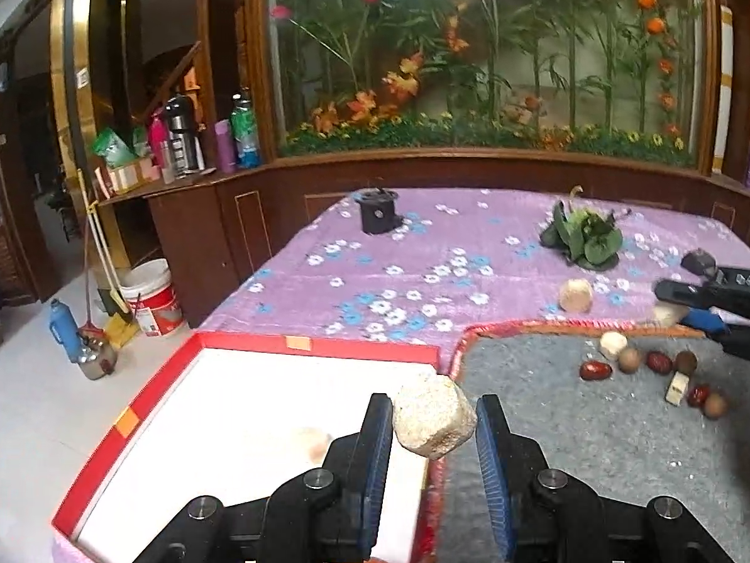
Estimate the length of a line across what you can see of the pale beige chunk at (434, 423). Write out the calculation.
Physical size ≈ 2.5 cm
Endpoints: (409, 380), (451, 451)
Size in the image = √((451 - 409)² + (451 - 380)²) = 82 px
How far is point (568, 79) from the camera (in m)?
1.243
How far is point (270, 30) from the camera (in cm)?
115.1
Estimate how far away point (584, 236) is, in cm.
52.5
